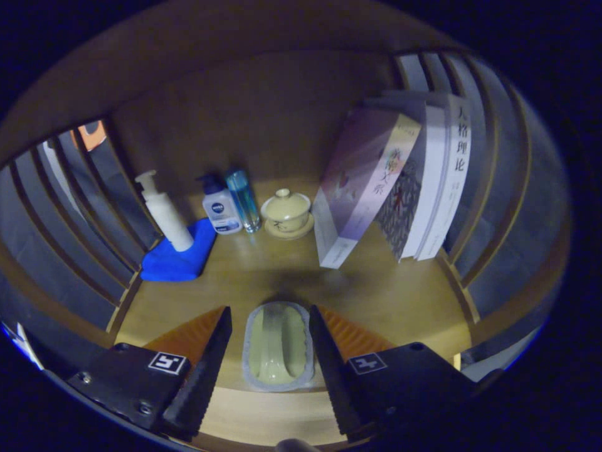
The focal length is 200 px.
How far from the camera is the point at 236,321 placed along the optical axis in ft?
0.718

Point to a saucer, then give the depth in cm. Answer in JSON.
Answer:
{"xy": [291, 235], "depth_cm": 33.3}

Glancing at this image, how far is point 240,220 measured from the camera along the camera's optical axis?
0.362 metres

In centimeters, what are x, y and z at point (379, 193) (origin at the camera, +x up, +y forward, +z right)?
(3.9, 19.9, 8.3)

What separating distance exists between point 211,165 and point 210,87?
162 millimetres

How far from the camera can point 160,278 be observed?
0.280m

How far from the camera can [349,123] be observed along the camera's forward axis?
10.13 inches

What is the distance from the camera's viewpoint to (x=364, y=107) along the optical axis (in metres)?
0.215

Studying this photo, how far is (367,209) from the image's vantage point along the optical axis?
0.213 m

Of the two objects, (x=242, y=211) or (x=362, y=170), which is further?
(x=242, y=211)

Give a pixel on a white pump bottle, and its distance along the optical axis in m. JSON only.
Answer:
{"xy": [165, 213], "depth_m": 0.287}

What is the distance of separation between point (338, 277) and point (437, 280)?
0.152 meters

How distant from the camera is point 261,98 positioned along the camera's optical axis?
243mm

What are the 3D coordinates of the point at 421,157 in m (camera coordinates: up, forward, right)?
(0.081, 0.171, 0.129)

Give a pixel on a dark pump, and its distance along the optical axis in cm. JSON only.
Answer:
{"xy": [220, 207], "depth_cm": 33.3}

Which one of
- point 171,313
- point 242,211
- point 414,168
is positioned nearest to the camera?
point 414,168

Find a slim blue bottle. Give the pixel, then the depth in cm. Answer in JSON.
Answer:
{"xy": [244, 199], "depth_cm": 32.5}

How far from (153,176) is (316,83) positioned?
1.021 feet

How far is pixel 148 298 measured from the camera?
247 millimetres

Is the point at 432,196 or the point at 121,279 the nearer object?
the point at 432,196

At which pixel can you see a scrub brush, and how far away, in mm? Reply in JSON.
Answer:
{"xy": [278, 345], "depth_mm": 143}

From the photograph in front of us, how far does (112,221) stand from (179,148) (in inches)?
7.71

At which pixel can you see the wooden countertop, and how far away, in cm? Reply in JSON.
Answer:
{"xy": [244, 282], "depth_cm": 27.6}
